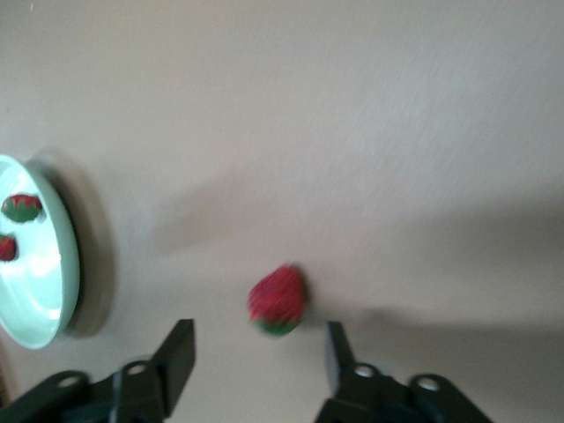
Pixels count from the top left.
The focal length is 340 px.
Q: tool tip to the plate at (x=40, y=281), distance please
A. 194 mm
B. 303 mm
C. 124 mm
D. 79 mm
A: B.
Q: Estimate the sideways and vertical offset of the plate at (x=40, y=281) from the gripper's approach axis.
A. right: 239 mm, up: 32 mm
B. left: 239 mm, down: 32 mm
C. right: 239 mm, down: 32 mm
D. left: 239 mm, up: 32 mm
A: B.
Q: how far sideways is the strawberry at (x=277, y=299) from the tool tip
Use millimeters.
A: Right: 7 mm
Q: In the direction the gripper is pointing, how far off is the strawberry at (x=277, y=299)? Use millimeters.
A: 16 mm
